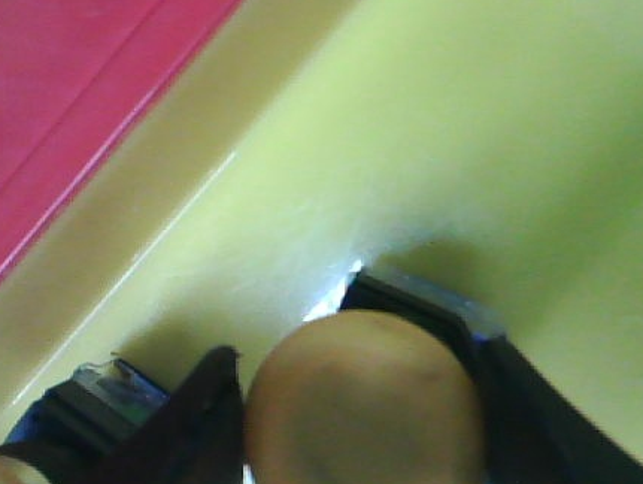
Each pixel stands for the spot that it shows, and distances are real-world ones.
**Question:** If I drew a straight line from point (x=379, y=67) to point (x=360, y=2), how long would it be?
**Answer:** Close to 18mm.

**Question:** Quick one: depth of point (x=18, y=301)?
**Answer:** Point (x=18, y=301) sits about 185mm away.

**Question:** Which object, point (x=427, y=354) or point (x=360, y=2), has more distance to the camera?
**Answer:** Point (x=360, y=2) is farther.

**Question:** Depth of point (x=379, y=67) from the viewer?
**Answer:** I'd estimate 187mm.

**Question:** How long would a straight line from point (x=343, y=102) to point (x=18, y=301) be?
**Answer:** Roughly 94mm.

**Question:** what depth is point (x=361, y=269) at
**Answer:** Looks like 190mm.

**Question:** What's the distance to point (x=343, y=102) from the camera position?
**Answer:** Estimated at 189mm.

